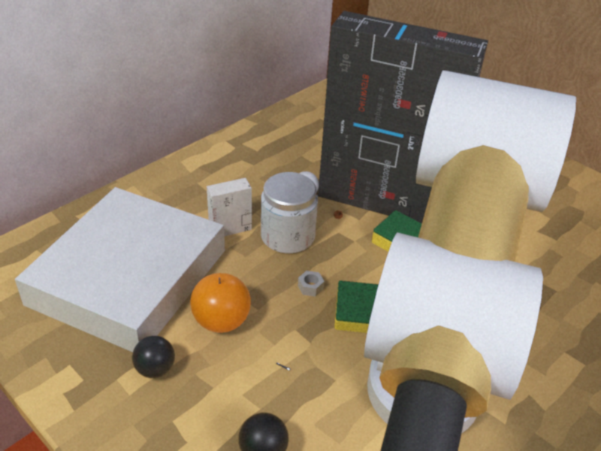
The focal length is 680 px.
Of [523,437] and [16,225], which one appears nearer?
[523,437]

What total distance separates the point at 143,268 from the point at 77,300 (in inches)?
3.72

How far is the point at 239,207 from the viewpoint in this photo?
1030 mm

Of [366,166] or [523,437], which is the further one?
[366,166]

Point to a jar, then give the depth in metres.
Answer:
(288,212), 0.979 metres

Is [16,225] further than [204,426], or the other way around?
[16,225]

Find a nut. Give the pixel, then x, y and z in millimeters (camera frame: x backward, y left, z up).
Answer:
(310, 279), at (-987, -15, -77)

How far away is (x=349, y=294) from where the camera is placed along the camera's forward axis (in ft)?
3.094

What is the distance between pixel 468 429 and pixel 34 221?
70.5 centimetres

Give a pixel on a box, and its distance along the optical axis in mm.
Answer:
[231,205], 1020 mm

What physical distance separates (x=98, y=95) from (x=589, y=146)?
87.2cm

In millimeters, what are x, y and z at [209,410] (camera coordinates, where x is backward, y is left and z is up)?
(-825, 109, -223)

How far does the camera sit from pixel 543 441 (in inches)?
32.05

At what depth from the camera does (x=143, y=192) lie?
1127 millimetres

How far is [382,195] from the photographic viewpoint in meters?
1.087

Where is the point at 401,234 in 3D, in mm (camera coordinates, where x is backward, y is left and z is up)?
(-558, -82, -8)

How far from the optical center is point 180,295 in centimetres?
93.5

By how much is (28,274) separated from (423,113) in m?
0.582

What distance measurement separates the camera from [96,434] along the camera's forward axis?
79.5 centimetres

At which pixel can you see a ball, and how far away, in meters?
(153, 356), 0.823 meters

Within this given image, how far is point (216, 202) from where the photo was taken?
100.5cm
